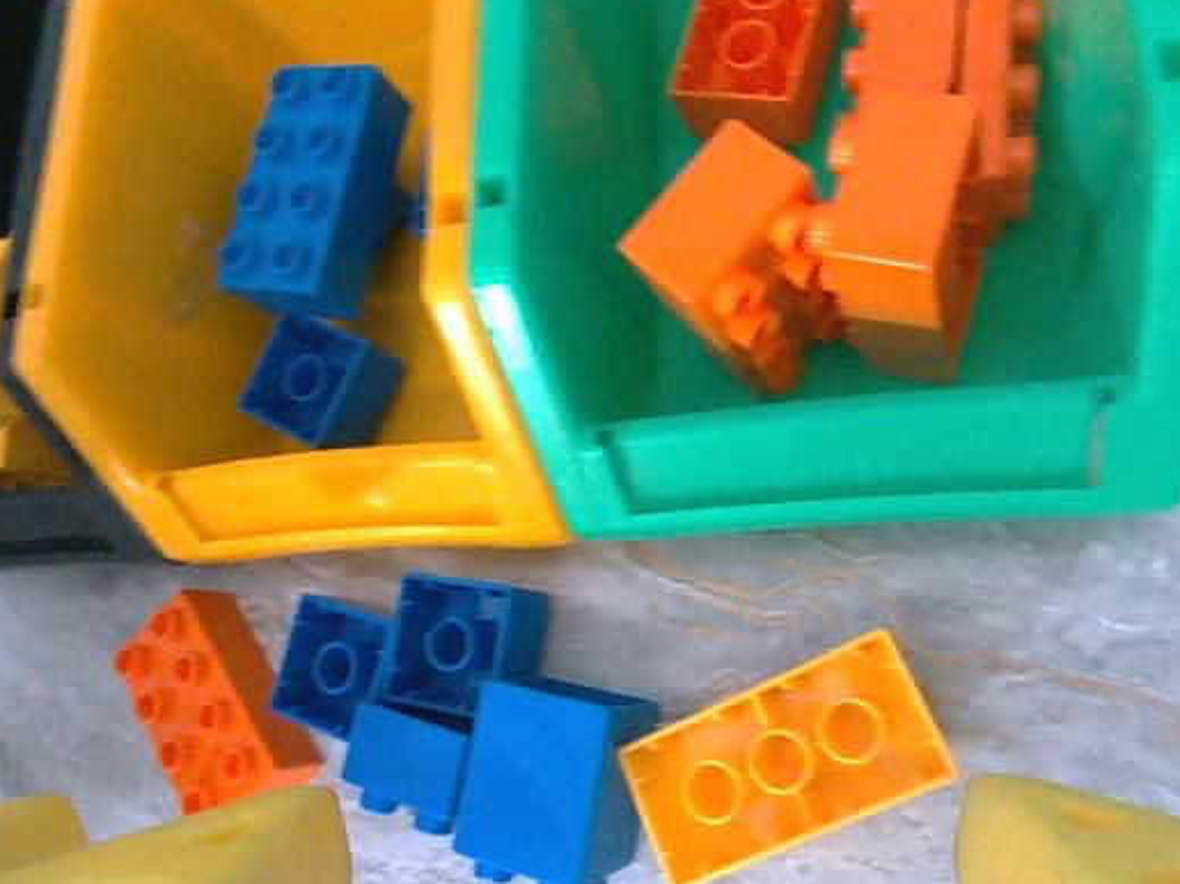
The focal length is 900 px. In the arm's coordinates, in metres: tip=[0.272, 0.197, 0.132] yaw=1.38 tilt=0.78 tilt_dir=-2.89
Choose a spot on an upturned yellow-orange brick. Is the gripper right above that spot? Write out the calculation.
Upturned yellow-orange brick: at (789, 761)
Going straight down, the gripper lands at: (840, 768)
Offset right in the picture ≈ -0.010 m
Offset up in the picture ≈ 0.001 m
Picture right, in the arm's axes = (cos(yaw), sin(yaw)) = (cos(1.38), sin(1.38)) = (0.190, 0.982)
Picture up, in the arm's axes = (-sin(yaw), cos(yaw)) = (-0.982, 0.190)
Move = offset right × picture right + offset up × picture up = -0.010 × (0.190, 0.982) + 0.001 × (-0.982, 0.190) = (-0.003, -0.010) m
Target = tip + move = (0.272, 0.197) + (-0.003, -0.010) = (0.269, 0.187) m
Length of the move = √((-0.003)² + (-0.010)²) = 0.010 m
Lined up (within 0.02 m)? 0.010 < 0.02, so yes
